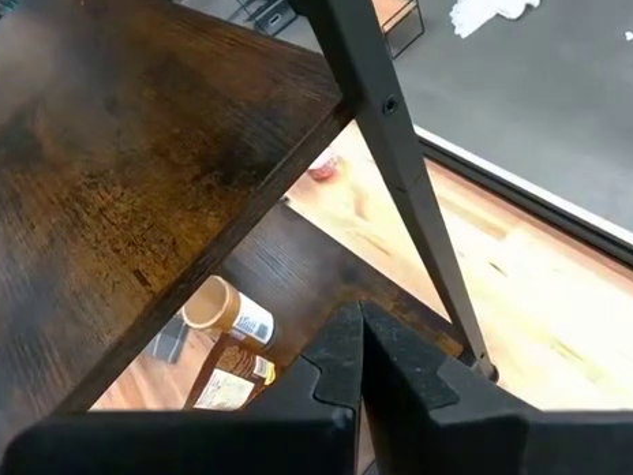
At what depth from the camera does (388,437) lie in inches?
2.99

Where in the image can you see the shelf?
[107,199]

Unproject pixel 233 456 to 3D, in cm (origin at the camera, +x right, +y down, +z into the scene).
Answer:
(-0.7, 1.7, 3.5)

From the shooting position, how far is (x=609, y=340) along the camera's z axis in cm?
49.7

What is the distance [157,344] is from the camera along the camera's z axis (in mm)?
722

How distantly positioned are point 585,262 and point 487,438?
597 millimetres

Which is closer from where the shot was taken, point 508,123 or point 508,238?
point 508,238

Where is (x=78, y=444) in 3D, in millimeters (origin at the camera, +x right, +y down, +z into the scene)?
(-19, 16, 34)

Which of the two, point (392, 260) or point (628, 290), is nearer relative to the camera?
point (628, 290)

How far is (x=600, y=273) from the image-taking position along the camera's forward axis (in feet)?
1.751

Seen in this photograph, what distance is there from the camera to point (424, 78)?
1.919 m

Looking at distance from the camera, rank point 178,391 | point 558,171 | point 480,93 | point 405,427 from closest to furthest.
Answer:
point 405,427, point 178,391, point 558,171, point 480,93

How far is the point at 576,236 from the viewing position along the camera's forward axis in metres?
0.563

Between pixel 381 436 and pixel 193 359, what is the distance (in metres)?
0.681

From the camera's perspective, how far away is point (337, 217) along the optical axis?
72.7cm

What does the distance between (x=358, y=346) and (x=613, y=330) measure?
54.3 centimetres

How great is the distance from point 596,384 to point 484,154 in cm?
126.6

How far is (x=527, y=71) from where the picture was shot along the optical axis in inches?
67.82
